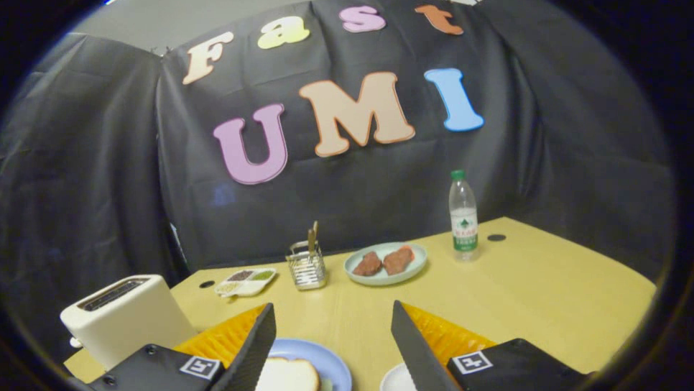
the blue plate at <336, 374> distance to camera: 20 cm
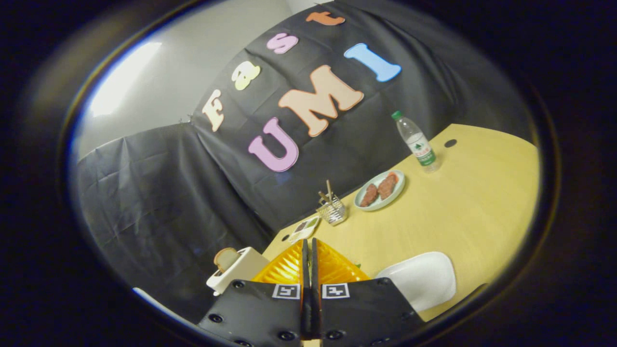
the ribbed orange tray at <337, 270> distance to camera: 9 cm
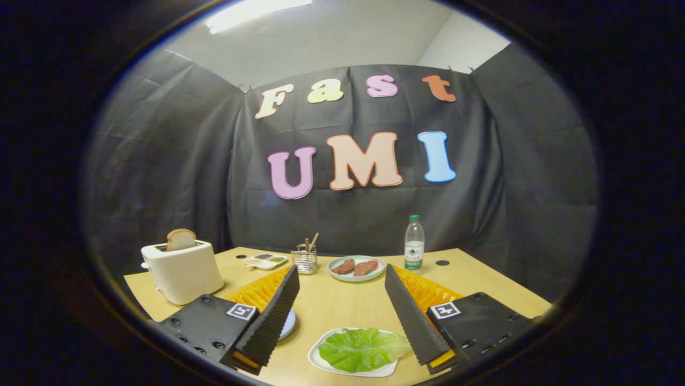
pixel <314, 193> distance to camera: 94 cm
